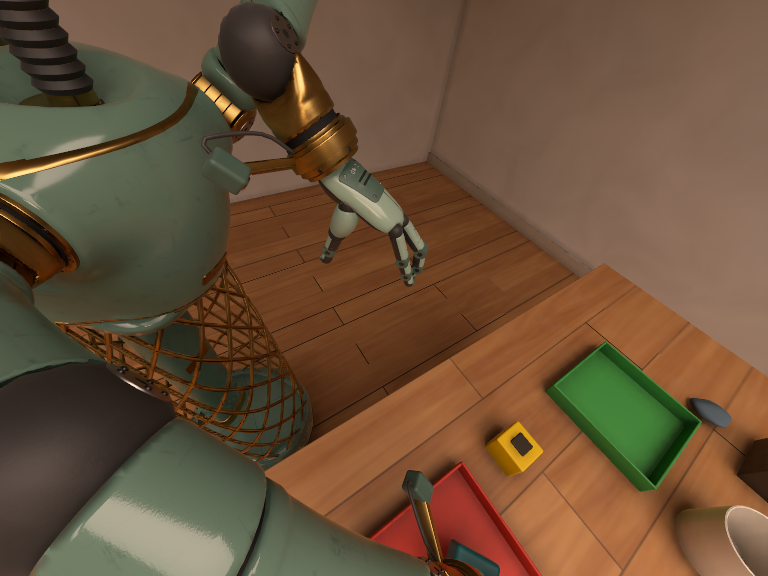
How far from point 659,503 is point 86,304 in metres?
0.832

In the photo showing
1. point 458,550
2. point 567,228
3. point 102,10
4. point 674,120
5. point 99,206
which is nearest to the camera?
point 99,206

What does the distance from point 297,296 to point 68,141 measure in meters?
1.439

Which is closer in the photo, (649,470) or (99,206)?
(99,206)

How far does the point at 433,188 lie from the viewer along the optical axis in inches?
101.36

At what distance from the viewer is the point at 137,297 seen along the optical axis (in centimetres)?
35.8

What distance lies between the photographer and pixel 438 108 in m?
2.539

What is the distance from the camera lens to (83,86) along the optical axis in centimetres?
27.0

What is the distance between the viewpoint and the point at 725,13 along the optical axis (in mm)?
1181

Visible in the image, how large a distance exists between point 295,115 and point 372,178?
8.0 centimetres

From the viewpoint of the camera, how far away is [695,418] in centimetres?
50.1

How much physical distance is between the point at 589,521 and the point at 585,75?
211.3 centimetres

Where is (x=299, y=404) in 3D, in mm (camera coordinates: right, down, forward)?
(-314, 432, 1083)

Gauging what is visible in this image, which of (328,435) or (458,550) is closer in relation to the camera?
(458,550)

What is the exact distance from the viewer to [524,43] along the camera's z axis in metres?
1.825

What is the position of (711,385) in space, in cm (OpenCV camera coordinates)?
(65.5, 19.5, 58.4)

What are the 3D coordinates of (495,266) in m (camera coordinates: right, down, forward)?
(0.765, -0.147, 2.003)

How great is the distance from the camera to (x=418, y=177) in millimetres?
2669

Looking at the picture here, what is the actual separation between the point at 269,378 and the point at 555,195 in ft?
6.907

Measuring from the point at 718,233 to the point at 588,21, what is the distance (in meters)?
1.269

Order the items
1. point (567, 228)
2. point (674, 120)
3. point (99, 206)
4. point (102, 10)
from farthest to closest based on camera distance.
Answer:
point (567, 228)
point (674, 120)
point (102, 10)
point (99, 206)

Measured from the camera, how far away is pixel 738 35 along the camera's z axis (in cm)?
117.4

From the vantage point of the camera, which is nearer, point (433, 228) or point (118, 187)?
point (118, 187)
